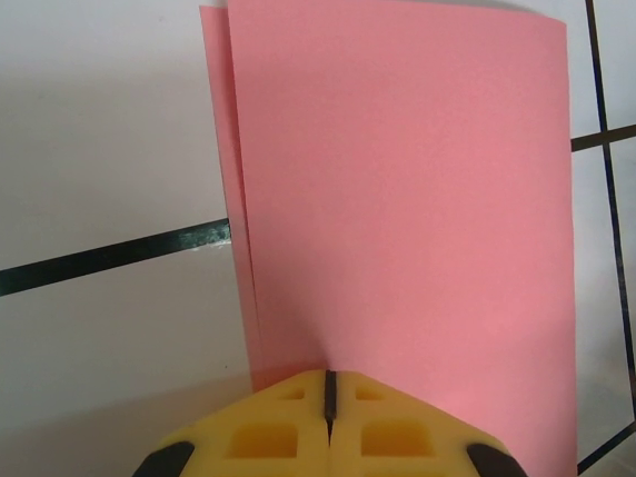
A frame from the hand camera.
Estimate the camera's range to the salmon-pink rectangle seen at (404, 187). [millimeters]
approx. 102 mm

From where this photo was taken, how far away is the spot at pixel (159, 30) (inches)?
approx. 3.1 in

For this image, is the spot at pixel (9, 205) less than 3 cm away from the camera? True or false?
false

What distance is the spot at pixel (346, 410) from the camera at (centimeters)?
approx. 7.4 cm

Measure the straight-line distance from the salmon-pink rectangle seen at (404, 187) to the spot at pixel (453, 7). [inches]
approx. 1.9 in

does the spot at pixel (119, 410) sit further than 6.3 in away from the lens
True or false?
false

